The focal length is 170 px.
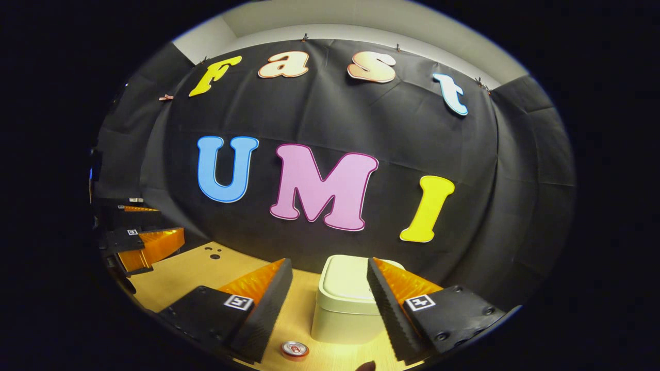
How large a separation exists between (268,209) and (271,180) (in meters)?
0.13

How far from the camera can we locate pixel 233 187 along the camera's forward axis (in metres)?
0.56

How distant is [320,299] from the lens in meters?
0.22

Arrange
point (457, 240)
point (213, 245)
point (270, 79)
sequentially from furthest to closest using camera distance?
point (213, 245) > point (457, 240) > point (270, 79)

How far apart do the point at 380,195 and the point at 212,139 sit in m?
0.70

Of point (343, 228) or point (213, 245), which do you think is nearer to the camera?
point (343, 228)

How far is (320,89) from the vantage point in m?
0.50

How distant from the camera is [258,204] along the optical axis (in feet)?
1.91

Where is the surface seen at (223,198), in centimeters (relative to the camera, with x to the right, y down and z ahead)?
(-43.8, 3.7, 57.6)

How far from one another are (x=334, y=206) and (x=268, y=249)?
1.277 feet

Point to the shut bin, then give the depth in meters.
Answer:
(345, 302), 0.206 meters

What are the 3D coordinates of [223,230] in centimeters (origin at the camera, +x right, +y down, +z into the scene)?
(-51.5, 21.8, 65.9)

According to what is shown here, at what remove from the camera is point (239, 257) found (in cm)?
67.5

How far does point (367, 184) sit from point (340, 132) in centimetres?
21.5

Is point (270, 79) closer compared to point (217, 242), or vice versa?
point (270, 79)

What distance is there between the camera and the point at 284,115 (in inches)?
20.41

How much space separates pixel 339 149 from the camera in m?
0.53

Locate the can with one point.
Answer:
[294,350]

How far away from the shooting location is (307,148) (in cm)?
53.0
